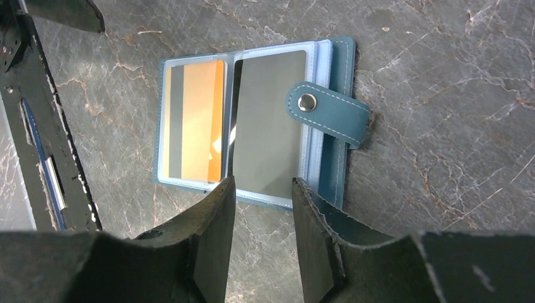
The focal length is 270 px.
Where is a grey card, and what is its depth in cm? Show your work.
Location: (268, 130)
Opposite edges: (263, 193), (273, 55)
Size in pixels = √((273 - 263)² + (193 - 55)²) = 138 px
True size ≈ 8.5 cm
Distance = focal length · true size / size in pixels = 270 · 8.5 / 138 = 16.6 cm
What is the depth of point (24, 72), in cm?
36.3
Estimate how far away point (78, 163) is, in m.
0.299
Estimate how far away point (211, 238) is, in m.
0.081
